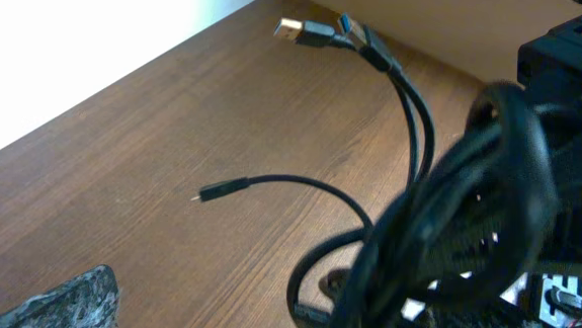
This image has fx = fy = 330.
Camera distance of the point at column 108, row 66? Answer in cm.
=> about 56.2 cm
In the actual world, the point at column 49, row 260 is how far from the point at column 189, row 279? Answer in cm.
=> about 17.3 cm
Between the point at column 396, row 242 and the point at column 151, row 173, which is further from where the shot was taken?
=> the point at column 151, row 173
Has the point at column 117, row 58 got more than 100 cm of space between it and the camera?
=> no
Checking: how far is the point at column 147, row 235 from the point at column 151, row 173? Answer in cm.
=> about 10.1 cm
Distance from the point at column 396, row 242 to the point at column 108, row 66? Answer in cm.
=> about 61.6 cm
